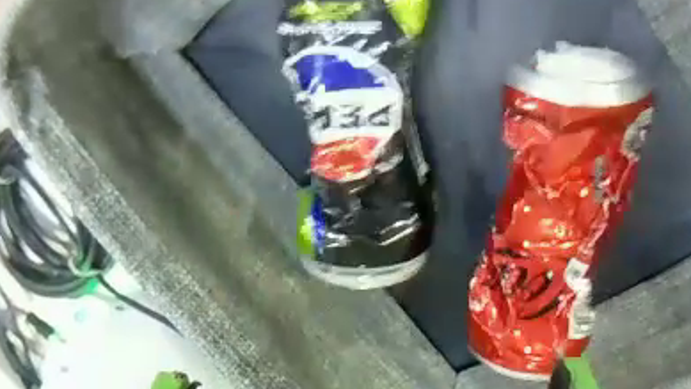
I'm curious how wide the crushed red can near (x=576, y=107) is. Tell me briefly.
0.05 m or so.

